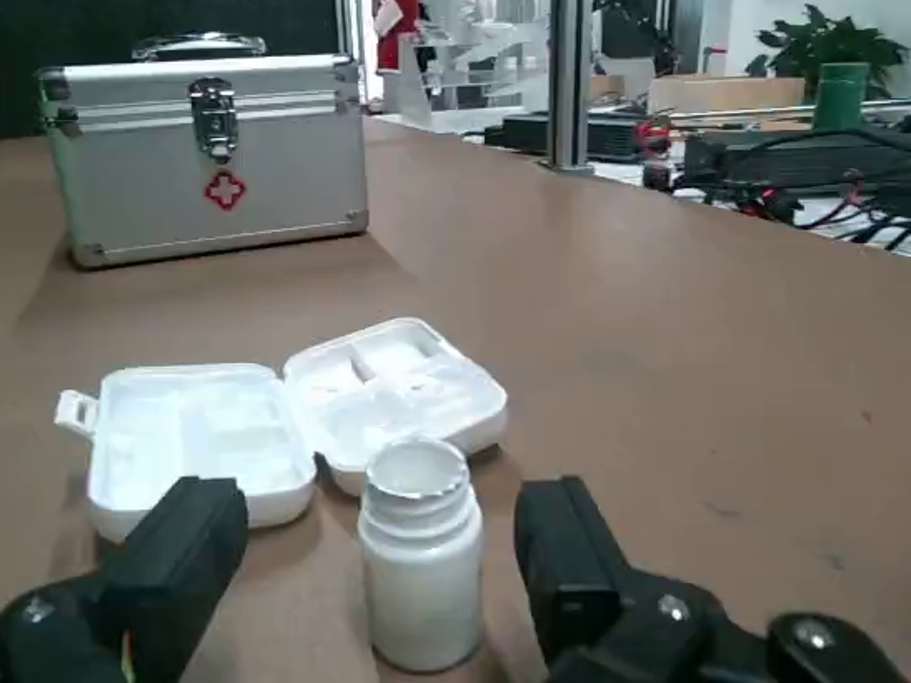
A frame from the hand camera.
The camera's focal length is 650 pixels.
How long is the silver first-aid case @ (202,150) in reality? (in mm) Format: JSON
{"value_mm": 240}
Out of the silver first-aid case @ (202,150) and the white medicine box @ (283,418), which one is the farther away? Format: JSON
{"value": "silver first-aid case"}
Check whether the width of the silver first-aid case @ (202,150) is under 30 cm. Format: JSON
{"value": true}
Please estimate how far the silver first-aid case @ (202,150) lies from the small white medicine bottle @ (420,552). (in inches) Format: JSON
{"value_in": 17.3}
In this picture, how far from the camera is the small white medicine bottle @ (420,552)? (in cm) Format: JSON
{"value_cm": 15.7}
